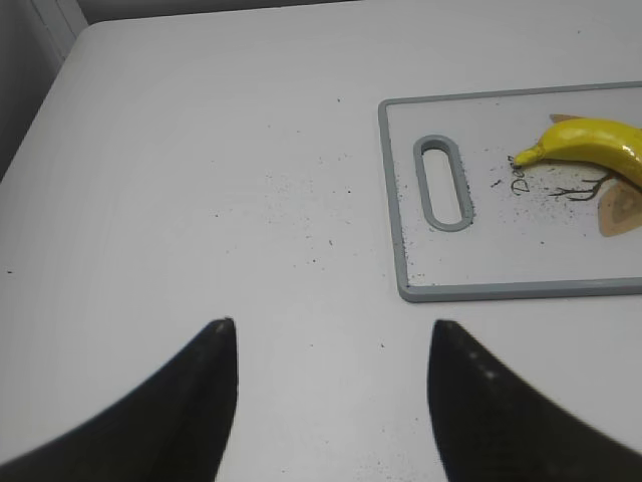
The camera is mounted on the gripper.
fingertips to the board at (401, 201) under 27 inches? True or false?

true

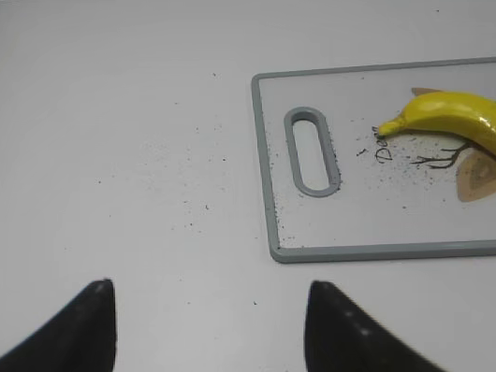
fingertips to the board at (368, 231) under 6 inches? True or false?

false

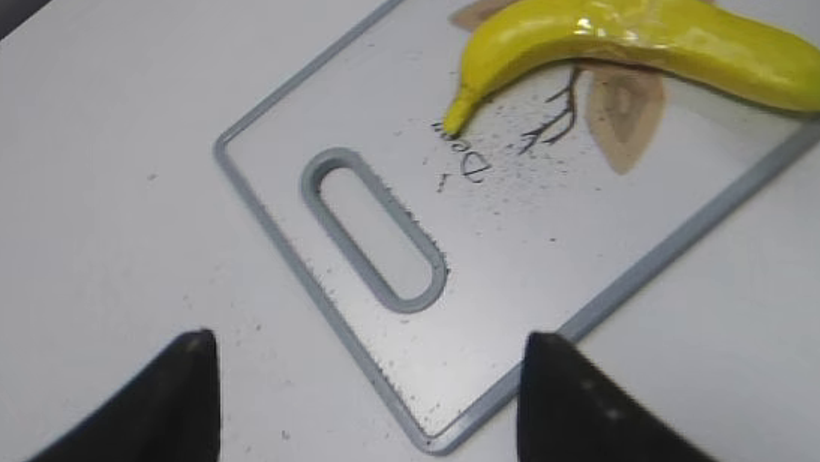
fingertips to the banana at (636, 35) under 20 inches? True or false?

true

